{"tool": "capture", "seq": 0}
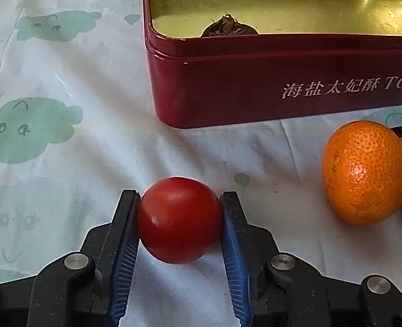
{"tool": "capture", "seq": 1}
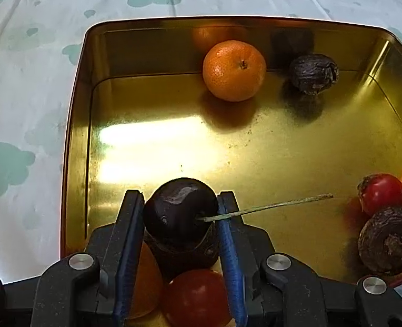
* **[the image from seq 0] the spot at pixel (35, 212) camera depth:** 13.0 cm
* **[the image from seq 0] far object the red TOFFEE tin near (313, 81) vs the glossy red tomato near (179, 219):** the red TOFFEE tin
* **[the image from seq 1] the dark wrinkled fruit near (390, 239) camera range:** 14.5 cm
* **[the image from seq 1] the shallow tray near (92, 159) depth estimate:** 18.3 cm
